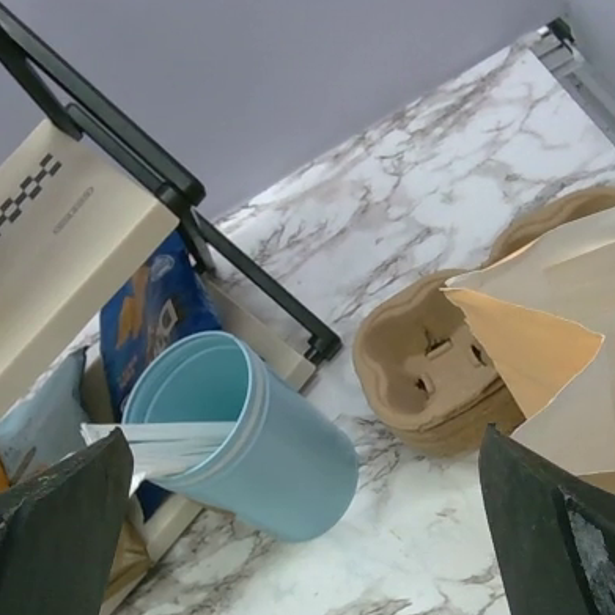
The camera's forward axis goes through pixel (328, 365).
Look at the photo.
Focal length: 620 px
### where's the light-blue cup relative to the fingertips? xyz in cm, axes x forward, y left, z up
(23.0, 4.3, -2.7)

### In cm, how far is the pulp cup carrier from the fingertips along x, y and z, given camera axes x forward, y left, z up? Positive values mean it lies in that axis's positive direction from the fingertips.
(29.6, -7.7, 1.6)

